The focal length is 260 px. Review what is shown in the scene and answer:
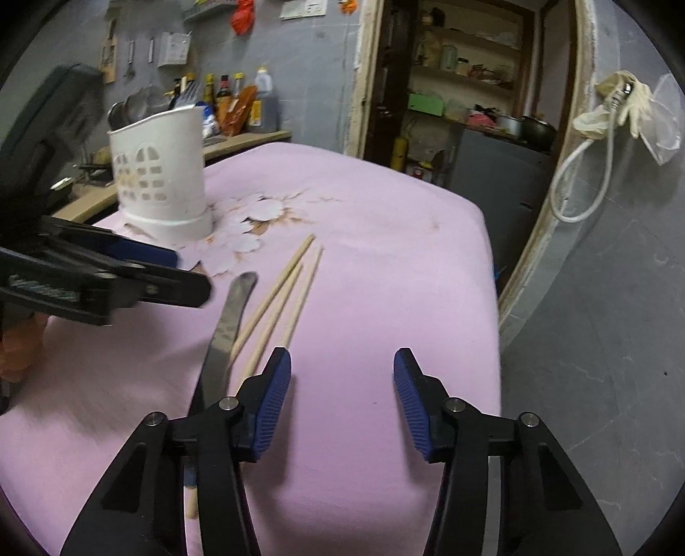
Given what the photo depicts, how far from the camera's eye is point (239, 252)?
219 mm

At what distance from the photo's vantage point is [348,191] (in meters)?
0.342

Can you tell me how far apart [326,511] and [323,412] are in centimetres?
4.9

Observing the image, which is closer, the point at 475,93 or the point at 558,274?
the point at 558,274

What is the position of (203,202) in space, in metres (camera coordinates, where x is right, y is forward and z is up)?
(-0.136, 0.228, 0.083)

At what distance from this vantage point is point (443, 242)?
0.840ft

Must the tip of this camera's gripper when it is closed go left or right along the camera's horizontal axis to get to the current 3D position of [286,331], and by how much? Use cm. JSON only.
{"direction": "left", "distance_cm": 3.4}

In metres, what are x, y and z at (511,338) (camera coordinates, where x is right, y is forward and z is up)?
(0.728, 0.931, -0.227)

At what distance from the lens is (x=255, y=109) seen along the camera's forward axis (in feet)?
2.313

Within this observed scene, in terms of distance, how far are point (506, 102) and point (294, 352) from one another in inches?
86.54

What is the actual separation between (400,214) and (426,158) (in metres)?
1.841

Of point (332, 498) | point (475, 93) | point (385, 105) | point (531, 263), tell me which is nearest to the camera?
point (332, 498)

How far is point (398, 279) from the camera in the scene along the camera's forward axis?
0.202 metres

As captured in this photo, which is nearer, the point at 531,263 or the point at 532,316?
the point at 531,263

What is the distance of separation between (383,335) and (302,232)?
14.2 centimetres

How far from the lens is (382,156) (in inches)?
53.77

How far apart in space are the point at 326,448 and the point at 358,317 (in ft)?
0.283

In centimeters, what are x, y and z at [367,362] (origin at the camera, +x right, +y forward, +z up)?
(1.5, 14.1, -4.2)

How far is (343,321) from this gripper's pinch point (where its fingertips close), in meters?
0.038

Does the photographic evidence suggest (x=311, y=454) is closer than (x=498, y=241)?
Yes

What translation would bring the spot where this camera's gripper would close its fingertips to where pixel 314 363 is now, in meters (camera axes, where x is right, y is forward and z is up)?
(-0.015, 0.010, -0.006)

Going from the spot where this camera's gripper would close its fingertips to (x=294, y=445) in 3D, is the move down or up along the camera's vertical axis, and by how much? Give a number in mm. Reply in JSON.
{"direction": "down", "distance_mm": 36}

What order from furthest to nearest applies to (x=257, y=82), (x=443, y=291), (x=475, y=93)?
(x=475, y=93) → (x=257, y=82) → (x=443, y=291)

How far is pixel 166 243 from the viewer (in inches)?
8.72

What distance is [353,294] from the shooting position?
0.185 meters

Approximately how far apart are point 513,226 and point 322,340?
4.096 ft

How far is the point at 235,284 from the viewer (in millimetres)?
188
